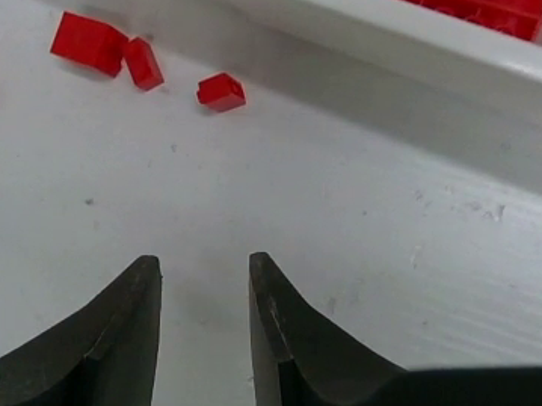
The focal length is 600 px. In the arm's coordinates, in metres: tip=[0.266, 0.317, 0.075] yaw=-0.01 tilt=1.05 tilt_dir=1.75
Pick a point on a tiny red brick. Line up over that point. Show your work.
Tiny red brick: at (219, 94)
Where the gripper would land: (257, 268)
Error right in the picture ≈ -0.007 m
Error up in the picture ≈ 0.055 m
Picture right, in the arm's axes = (cos(yaw), sin(yaw)) = (cos(-0.01), sin(-0.01)) = (1.000, -0.010)
Picture up, in the arm's axes = (-sin(yaw), cos(yaw)) = (0.010, 1.000)
Move = error right × picture right + error up × picture up = -0.007 × (1.000, -0.010) + 0.055 × (0.010, 1.000) = (-0.006, 0.055) m
New position = tip + move = (0.266, 0.317) + (-0.006, 0.055) = (0.260, 0.372) m
Distance to move = √((-0.006)² + 0.055²) = 0.055 m
Already lined up (within 0.02 m)? 0.055 ≥ 0.02, so no
